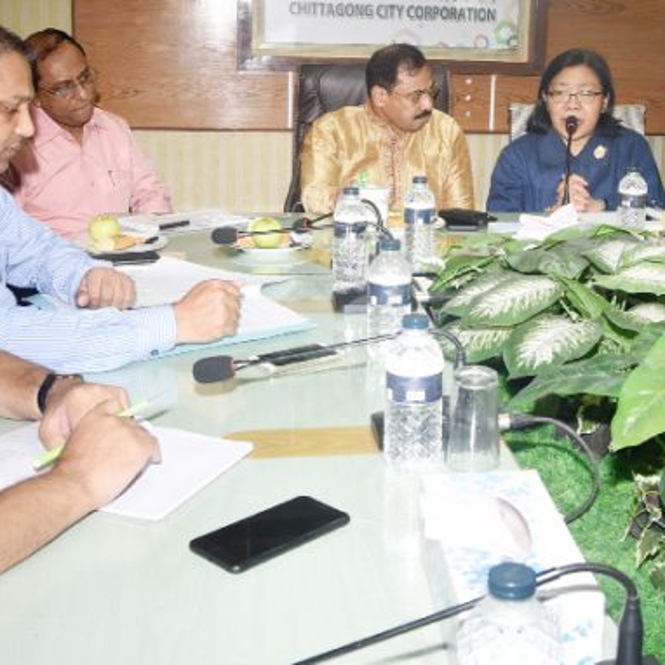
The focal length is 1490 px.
Identify the one closer to the camera: the spot at pixel x=4, y=65 or the spot at pixel x=463, y=450.
spot at pixel x=463, y=450
For this image, determine the depth of the spot at pixel x=479, y=530. (Unit: m) Roughly is fine. Leave out the unit.
1.3
What depth would a depth sensor at the camera report for the smartphone on table, in m? Roughly is fine. Leave out the unit.
1.4
Please give distance of the smartphone on table near x=268, y=533 from the spot at pixel x=463, y=450. (Unit: m) Roughly is fine. Leave out the unit.
0.3
Report the point-to-point distance between the open notepad near x=141, y=493 and the spot at pixel x=282, y=554. (Unit: m) Roughly is fine. Leave out the unit.
0.2
Quick check: how far is the spot at pixel x=4, y=65 from the spot at pixel x=479, y=530, in m? Roughly is fine. Leave out the unit.
1.2
i need the depth for the open notepad near x=141, y=493
(Unit: m) Roughly is fine. Leave out the unit.
1.5
